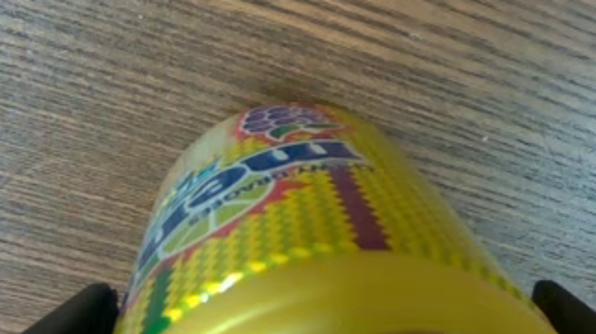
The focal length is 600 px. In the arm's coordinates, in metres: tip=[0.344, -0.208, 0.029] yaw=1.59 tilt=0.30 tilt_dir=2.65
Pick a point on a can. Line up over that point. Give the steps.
Can: pixel (322, 295)
Spot straight below the gripper: (295, 220)
Error right in the image ≈ -0.004 m
Error up in the image ≈ 0.021 m (measured in the arm's xy plane; from this camera angle, the point appears below the landing spot)
Image right, in the arm's axes = (cos(yaw), sin(yaw)) = (cos(1.59), sin(1.59)) = (-0.019, 1.000)
Image up, in the arm's axes = (-sin(yaw), cos(yaw)) = (-1.000, -0.019)
Move = error right * image right + error up * image up = -0.004 * (-0.019, 1.000) + 0.021 * (-1.000, -0.019) = (-0.021, -0.004) m
Target = tip + move = (0.344, -0.208) + (-0.021, -0.004) = (0.323, -0.212) m
Length of the move = sqrt((-0.021)^2 + (-0.004)^2) = 0.021 m
Already lined up (within 0.02 m)? 0.021 >= 0.02, so no
